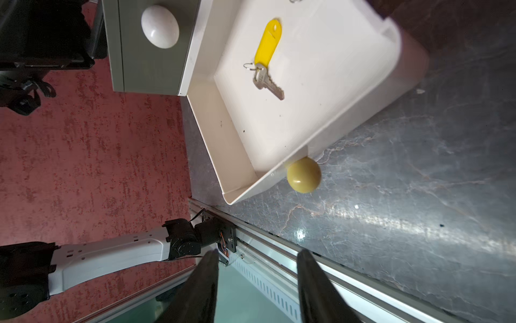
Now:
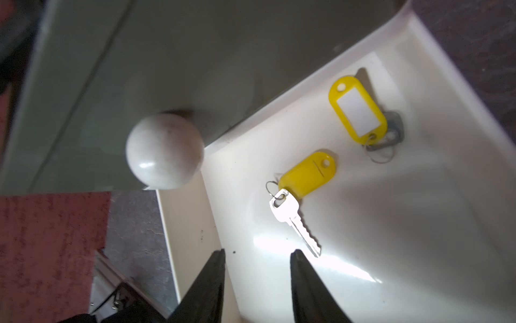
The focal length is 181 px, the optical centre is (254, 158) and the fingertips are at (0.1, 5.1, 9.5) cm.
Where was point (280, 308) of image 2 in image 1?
[272, 148]
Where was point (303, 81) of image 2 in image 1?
out of view
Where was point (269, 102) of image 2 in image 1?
out of view
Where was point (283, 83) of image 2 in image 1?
out of view
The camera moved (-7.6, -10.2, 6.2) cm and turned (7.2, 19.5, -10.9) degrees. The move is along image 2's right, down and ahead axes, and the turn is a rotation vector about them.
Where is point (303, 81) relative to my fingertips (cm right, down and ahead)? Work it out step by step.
Same point in image 1: out of view, so can't triangulate
Depth by eye ≈ 8.0 cm
Right of the camera ≈ 2.2 cm
Down from the camera ≈ -3.1 cm
Offset = (right, down, depth) − fingertips = (2.2, -3.1, 8.0) − (0.1, 5.1, 9.5) = (2.1, -8.2, -1.5) cm
Between the fingers? no
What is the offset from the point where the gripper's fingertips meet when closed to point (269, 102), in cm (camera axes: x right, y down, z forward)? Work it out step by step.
Same point in image 1: out of view, so can't triangulate
Depth by eye ≈ 8.7 cm
Right of the camera ≈ 0.7 cm
Down from the camera ≈ -2.5 cm
Offset = (right, down, depth) − fingertips = (0.7, -2.5, 8.7) − (0.1, 5.1, 9.5) = (0.6, -7.6, -0.8) cm
Between the fingers? no
